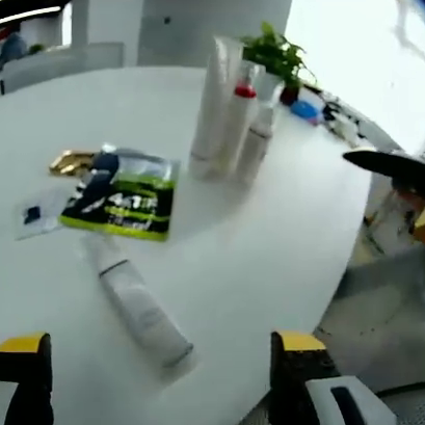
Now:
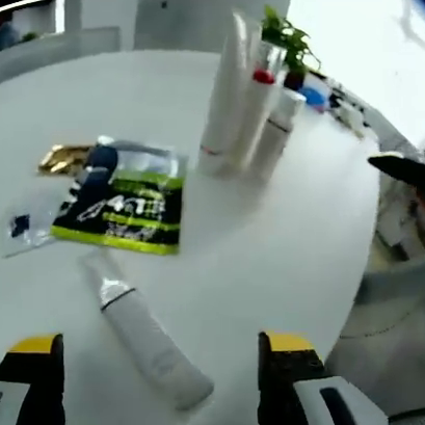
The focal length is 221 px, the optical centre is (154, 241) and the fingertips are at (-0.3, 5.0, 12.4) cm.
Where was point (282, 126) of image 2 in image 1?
[261, 133]
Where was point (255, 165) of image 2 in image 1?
[239, 170]
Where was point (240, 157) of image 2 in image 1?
[226, 163]
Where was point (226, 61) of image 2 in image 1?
[209, 78]
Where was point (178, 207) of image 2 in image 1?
[169, 203]
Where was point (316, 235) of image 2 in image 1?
[297, 231]
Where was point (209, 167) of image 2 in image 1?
[198, 172]
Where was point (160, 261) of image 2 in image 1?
[153, 245]
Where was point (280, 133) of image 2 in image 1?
[259, 140]
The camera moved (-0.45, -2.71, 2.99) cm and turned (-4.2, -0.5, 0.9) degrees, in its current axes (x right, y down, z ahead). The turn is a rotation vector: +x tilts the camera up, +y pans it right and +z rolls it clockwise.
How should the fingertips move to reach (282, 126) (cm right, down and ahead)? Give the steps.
Same point in image 1: (261, 133)
Lens distortion: too large to triangulate
Depth: about 17.6 cm
Right of the camera: about 13.0 cm
Down from the camera: about -11.7 cm
Offset = (right, down, depth) - fingertips = (13.0, -11.7, 17.6) - (-0.3, 5.0, 12.4) = (13.3, -16.7, 5.2) cm
Between the fingers? no
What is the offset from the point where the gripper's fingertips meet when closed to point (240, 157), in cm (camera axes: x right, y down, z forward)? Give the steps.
Same point in image 1: (226, 163)
Lens distortion: too large to triangulate
Depth: about 24.6 cm
Right of the camera: about 10.6 cm
Down from the camera: about -10.4 cm
Offset = (right, down, depth) - fingertips = (10.6, -10.4, 24.6) - (-0.3, 5.0, 12.4) = (10.9, -15.4, 12.2) cm
Between the fingers? no
